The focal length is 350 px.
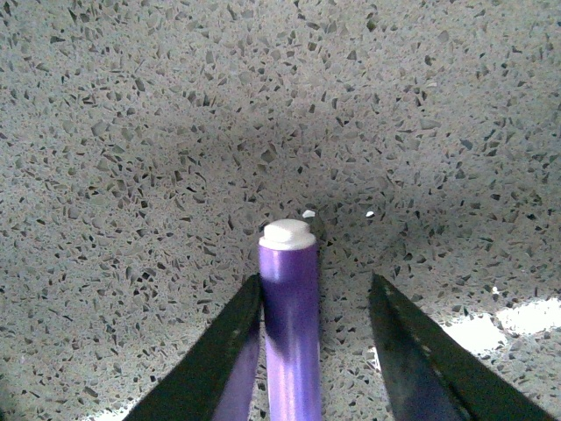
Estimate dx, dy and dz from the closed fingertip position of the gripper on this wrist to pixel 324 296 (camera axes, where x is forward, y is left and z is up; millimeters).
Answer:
(1, -4, -2)

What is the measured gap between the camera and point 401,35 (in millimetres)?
91

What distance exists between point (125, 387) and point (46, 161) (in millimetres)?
73

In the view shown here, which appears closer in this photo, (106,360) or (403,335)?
(403,335)

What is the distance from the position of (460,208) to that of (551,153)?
0.03 m

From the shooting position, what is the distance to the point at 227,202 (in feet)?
0.33

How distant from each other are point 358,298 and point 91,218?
82 millimetres

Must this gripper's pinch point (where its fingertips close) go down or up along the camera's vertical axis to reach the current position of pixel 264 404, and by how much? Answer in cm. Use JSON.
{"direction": "down", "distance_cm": 3.9}

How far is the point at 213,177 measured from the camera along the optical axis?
99 mm

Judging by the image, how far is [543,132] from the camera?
0.09m

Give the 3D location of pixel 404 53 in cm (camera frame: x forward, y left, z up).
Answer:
(9.2, -3.3, 4.3)

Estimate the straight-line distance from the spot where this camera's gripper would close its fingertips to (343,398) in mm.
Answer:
37

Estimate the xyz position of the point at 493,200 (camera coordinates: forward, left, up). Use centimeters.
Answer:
(9.7, -5.9, 0.4)

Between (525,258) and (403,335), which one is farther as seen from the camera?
(525,258)

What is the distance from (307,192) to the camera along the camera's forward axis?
0.10 m

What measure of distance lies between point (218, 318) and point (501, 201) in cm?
8.3

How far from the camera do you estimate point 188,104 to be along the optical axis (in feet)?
0.32

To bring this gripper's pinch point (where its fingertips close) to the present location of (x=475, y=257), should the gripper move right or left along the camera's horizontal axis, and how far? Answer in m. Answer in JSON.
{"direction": "right", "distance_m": 0.047}

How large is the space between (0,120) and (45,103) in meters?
0.01

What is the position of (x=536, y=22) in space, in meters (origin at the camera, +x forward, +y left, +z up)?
(0.090, -0.066, 0.050)

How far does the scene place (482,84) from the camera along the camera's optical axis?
0.303 ft

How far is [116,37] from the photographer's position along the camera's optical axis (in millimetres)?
94

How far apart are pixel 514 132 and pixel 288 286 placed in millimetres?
74

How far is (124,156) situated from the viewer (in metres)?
0.10
